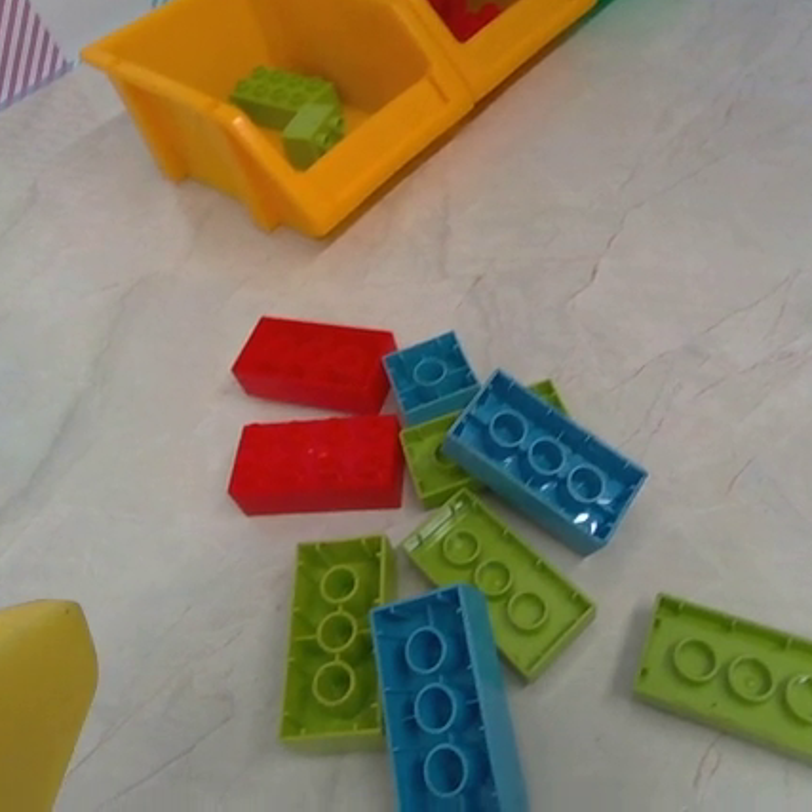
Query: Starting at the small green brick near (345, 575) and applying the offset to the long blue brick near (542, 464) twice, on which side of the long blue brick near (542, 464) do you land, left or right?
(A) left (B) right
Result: (B)
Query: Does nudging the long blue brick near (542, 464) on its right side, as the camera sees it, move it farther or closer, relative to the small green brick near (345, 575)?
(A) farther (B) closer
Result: (B)
